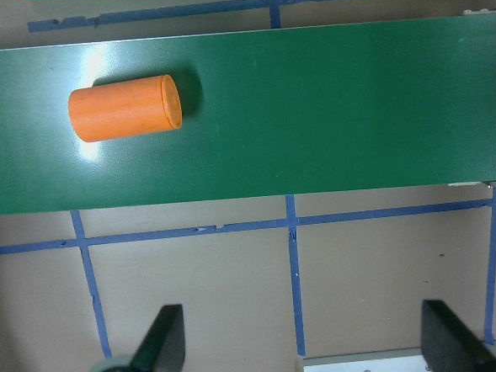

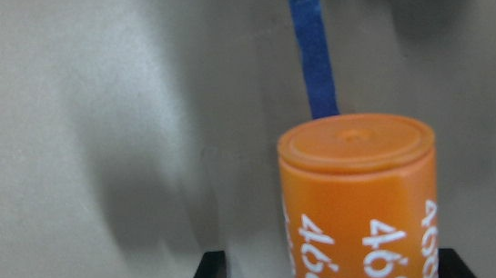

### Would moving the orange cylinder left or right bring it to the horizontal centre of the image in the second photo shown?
left

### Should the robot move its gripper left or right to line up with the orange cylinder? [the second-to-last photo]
left

